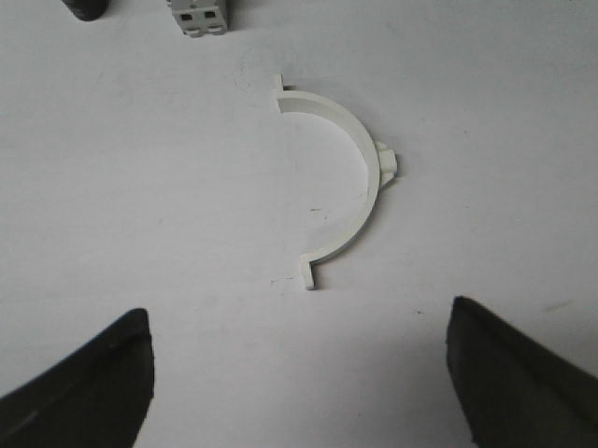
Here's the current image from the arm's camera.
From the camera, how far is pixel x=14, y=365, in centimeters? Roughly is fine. 31 centimeters
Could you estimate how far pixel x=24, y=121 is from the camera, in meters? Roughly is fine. 0.35 meters
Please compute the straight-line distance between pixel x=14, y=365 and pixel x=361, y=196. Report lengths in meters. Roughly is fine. 0.26 meters
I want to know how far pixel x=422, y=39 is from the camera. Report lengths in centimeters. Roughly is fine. 35 centimeters
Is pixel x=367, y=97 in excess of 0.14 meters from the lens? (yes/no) yes
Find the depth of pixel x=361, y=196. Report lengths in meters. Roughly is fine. 0.32 meters
